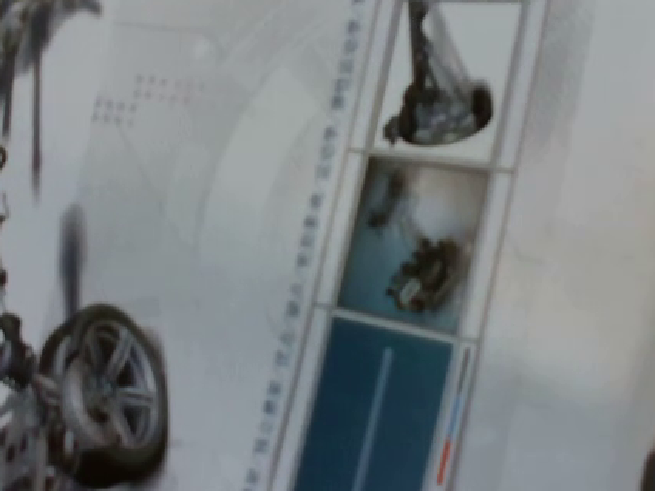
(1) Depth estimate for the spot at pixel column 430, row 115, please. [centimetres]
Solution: 14.0
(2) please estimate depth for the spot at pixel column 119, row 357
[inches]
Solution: 6.5
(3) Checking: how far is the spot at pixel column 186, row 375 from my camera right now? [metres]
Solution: 0.159
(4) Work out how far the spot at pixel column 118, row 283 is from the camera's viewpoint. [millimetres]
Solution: 169
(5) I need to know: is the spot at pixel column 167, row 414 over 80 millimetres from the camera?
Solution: Yep
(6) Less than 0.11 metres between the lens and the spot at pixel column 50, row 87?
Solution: Nope
